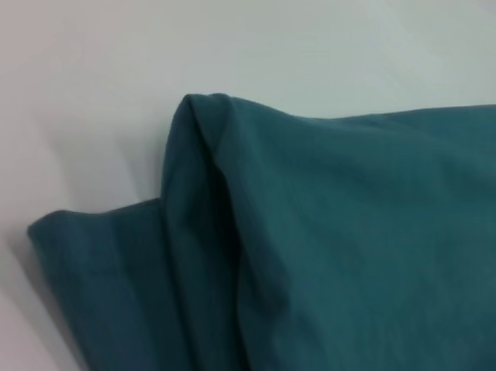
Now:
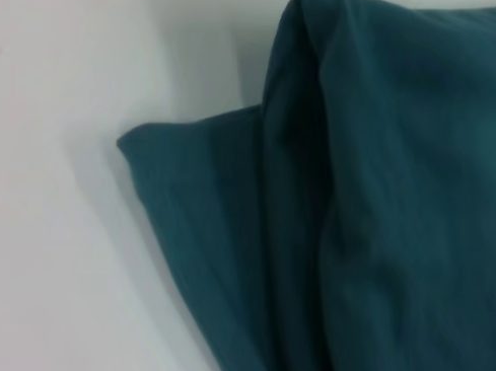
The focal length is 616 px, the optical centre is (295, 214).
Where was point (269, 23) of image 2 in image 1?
[152, 136]
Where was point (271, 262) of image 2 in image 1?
[190, 337]
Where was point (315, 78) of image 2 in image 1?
[211, 166]
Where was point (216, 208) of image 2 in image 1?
[130, 291]
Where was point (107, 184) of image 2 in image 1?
[15, 275]
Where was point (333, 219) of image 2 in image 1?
[247, 284]
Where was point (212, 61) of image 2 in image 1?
[106, 165]
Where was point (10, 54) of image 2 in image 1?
out of view
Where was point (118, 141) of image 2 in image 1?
[29, 228]
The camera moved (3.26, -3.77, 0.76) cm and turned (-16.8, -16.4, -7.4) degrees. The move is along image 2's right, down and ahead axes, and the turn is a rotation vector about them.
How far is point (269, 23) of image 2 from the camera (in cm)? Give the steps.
Match in image 1: (152, 136)
Lens distortion: small
With the camera's turn undone = (152, 136) rotated by (16.8, 16.4, 7.4) degrees = (351, -65)
Disparity in y = -65 - 23 = -88 px
Pixels from centre = -65 - 214 = -279 px
Depth = (focal length × move down - pixels from centre × move ahead) / disparity = (616 × (-3.77) - (-279) × 0.76) / (-88) = (-2322.32 - (-212.04)) / (-88) = -2110.28 / (-88) = 24.0 cm
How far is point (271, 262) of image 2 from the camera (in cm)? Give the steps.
Match in image 1: (190, 337)
Lens distortion: small
With the camera's turn undone = (190, 337) rotated by (16.8, 16.4, 7.4) degrees = (366, 151)
Disparity in y = 151 - 262 = -111 px
Pixels from centre = 151 - 214 = -63 px
Depth = (focal length × move down - pixels from centre × move ahead) / disparity = (616 × (-3.77) - (-63) × 0.76) / (-111) = (-2322.32 - (-47.88)) / (-111) = -2274.44 / (-111) = 20.5 cm
